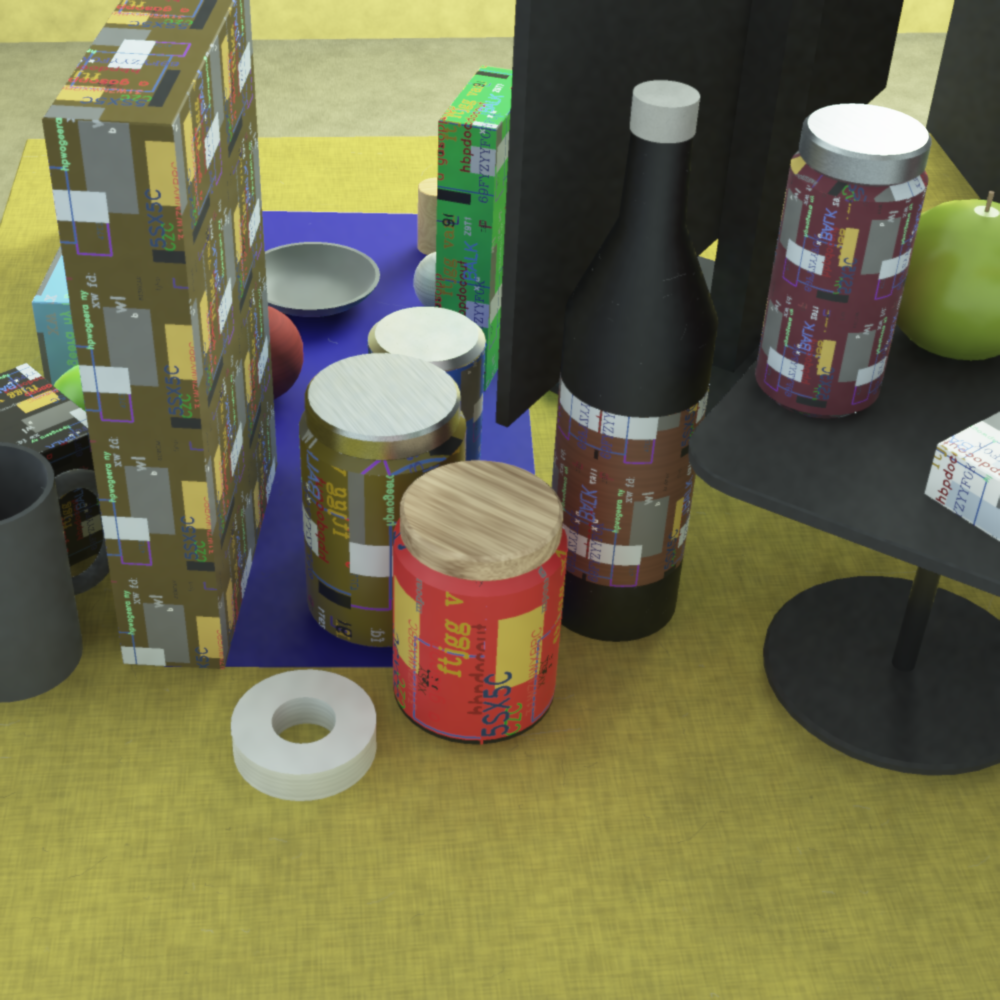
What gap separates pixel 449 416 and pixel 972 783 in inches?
12.68

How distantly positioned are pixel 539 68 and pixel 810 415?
20.7 centimetres

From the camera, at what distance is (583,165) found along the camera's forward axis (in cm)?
79.1

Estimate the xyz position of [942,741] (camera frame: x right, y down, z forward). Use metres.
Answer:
(0.227, 0.124, 0.786)

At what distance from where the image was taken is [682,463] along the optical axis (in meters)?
0.782

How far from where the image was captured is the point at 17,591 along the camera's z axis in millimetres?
752

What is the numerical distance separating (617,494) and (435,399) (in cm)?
10.5

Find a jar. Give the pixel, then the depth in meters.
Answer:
[842,258], 0.675 meters

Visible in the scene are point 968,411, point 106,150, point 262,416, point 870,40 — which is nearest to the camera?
point 106,150

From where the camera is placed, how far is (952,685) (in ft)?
2.685

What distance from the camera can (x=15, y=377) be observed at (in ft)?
2.882

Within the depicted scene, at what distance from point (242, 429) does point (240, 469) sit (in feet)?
0.071

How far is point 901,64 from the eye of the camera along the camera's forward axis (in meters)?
3.772

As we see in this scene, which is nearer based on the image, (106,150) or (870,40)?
(106,150)

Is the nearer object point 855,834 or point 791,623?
point 855,834

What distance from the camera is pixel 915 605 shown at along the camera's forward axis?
0.798 metres

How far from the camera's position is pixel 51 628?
30.73 inches

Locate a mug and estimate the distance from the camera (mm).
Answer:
(38, 575), 757 mm

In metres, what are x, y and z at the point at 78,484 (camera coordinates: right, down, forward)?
(-0.216, -0.008, 0.785)
